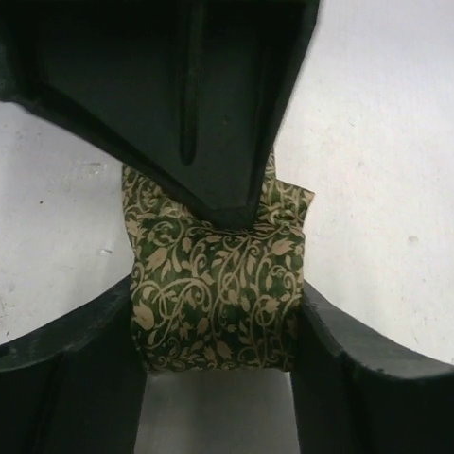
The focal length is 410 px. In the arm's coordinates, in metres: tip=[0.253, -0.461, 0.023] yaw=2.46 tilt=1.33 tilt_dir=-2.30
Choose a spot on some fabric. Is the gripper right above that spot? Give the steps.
Fabric: pixel (217, 278)
Going straight down, the gripper lands at: (219, 278)
Gap right in the picture ≈ -0.007 m
Gap up in the picture ≈ -0.012 m
Picture right, in the arm's axes = (cos(yaw), sin(yaw)) = (cos(2.46), sin(2.46)) = (-0.777, 0.630)
Picture up, in the arm's axes = (-sin(yaw), cos(yaw)) = (-0.630, -0.777)
Move = gap right × picture right + gap up × picture up = -0.007 × (-0.777, 0.630) + (-0.012) × (-0.630, -0.777) = (0.013, 0.005) m
New position = tip + move = (0.253, -0.461) + (0.013, 0.005) = (0.266, -0.456) m
Distance to move = √(0.013² + 0.005²) = 0.014 m
Lined up (within 0.02 m)? 0.014 < 0.02, so yes
